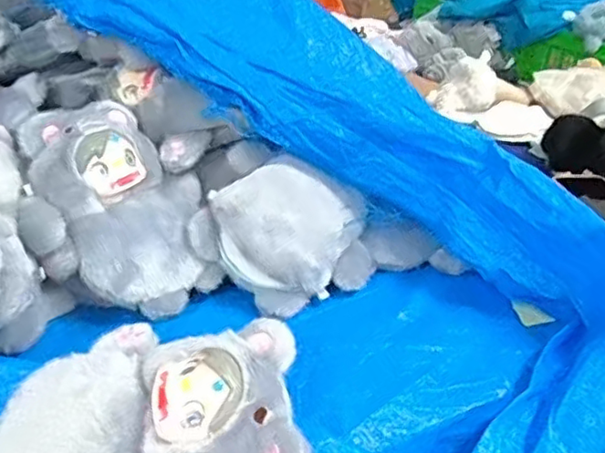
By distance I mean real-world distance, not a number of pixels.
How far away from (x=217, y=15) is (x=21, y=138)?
251 millimetres

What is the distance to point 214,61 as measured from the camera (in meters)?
0.560

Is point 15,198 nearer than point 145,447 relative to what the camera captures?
No

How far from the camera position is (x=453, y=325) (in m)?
0.539

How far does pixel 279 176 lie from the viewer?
578 millimetres

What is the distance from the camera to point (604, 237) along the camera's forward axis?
49.2 centimetres

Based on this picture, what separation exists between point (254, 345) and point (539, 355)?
0.802 ft

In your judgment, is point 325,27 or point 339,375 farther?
point 325,27

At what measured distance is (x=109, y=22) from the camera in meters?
0.578

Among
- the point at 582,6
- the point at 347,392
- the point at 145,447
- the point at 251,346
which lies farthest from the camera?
the point at 582,6

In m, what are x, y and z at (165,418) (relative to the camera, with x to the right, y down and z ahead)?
(-0.082, 0.116, 0.366)

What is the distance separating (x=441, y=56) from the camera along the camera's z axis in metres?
1.191

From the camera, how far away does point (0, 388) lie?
1.420 feet

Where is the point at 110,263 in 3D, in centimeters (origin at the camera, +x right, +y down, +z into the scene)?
(-16.0, 3.1, 50.7)

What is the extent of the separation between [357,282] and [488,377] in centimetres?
14.4

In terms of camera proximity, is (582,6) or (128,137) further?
(582,6)

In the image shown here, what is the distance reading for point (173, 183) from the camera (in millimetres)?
594

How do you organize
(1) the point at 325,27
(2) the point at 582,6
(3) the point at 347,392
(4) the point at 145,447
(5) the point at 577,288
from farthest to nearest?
1. (2) the point at 582,6
2. (1) the point at 325,27
3. (5) the point at 577,288
4. (3) the point at 347,392
5. (4) the point at 145,447

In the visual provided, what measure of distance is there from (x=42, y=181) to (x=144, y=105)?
0.132 meters

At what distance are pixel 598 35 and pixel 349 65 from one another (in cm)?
66.8

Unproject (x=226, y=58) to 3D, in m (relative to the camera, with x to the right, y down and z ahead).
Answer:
(-0.070, -0.156, 0.562)

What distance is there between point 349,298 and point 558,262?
0.186 m

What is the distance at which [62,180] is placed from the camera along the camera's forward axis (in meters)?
0.511
